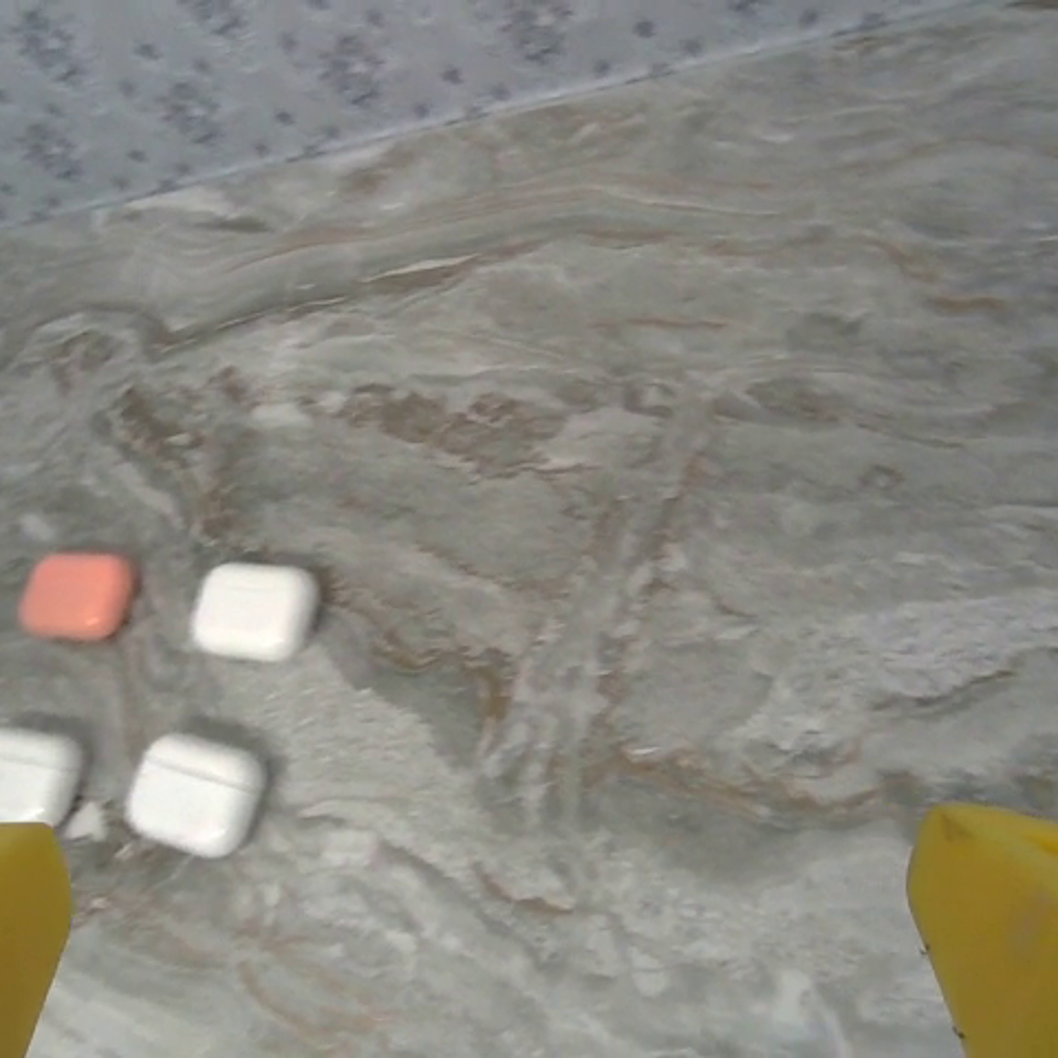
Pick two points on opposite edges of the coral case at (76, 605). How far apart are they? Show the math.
Actual span ≈ 4.4 cm
Edges: (73, 640), (82, 553)
Apparent span = √((82 − 73)² + (640 − 553)²) = 87 px
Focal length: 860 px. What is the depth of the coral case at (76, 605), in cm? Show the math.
Distance from the camera = focal length × actual span / apparent span = 860 × 4.4 / 87 = 43.5 cm
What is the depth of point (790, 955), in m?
0.28
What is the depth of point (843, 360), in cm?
36.9
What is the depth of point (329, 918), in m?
0.34
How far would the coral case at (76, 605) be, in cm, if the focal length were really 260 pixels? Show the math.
Distance from the camera = focal length × actual span / apparent span = 260 × 4.4 / 87 = 13.1 cm
